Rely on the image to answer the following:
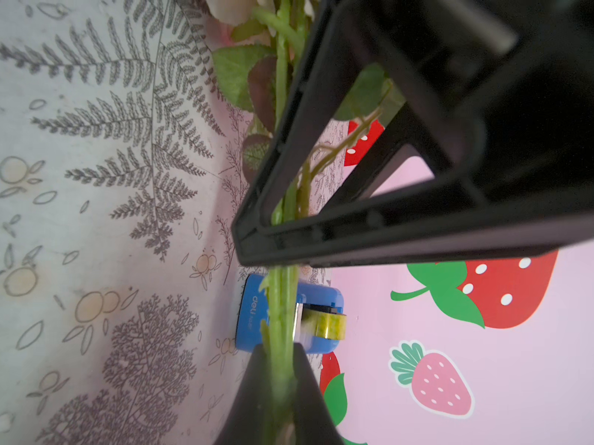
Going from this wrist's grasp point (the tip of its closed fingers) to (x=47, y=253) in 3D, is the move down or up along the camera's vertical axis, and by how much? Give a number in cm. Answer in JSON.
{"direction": "up", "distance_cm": 3.9}

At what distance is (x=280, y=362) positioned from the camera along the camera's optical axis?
0.092 meters

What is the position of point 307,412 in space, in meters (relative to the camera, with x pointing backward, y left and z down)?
(-0.064, -0.002, 0.045)

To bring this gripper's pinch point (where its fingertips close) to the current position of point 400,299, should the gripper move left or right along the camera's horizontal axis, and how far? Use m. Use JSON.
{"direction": "right", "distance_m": 0.160}

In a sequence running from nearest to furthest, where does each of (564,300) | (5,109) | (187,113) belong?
1. (5,109)
2. (187,113)
3. (564,300)

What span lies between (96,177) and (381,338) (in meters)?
0.397

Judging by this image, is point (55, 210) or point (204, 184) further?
point (204, 184)

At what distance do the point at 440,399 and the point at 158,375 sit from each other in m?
0.365

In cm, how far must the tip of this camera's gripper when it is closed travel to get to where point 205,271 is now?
7.9

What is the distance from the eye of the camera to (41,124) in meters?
0.079

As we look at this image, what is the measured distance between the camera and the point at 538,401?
0.312m

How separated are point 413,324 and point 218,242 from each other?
330 millimetres

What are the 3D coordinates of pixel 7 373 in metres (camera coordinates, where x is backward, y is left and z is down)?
(-0.075, 0.094, 0.046)

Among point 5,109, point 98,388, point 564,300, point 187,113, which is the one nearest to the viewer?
point 5,109

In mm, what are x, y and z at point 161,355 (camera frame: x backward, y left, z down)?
(-127, 71, 65)

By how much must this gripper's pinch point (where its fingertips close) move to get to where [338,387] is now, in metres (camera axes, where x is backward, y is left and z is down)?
(-0.291, -0.067, 0.184)

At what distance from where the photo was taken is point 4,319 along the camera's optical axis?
7.4 centimetres

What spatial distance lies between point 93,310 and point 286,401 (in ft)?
0.275

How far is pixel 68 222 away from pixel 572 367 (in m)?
0.481

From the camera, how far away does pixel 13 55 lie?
0.237 feet

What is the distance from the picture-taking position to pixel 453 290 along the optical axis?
0.369m

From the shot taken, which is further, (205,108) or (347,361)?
(347,361)

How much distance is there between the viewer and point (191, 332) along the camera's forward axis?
0.144 meters

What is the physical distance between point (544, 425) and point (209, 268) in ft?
1.344

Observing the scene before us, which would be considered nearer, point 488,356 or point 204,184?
point 204,184

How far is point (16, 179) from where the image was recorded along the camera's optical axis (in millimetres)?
75

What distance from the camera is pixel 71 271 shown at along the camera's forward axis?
89 mm
